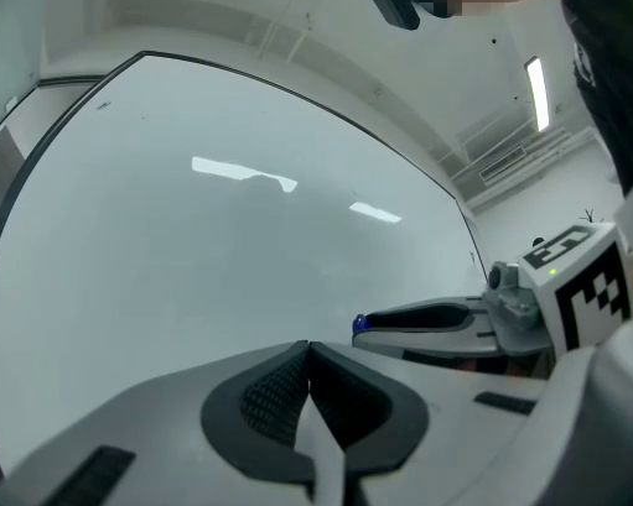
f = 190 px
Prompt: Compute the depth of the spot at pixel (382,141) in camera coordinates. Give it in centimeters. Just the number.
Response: 48.8

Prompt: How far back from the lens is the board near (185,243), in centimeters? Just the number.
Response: 13.9

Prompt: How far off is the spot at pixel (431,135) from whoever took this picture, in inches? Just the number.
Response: 90.7

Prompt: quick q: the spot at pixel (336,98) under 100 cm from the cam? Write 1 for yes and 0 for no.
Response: 0

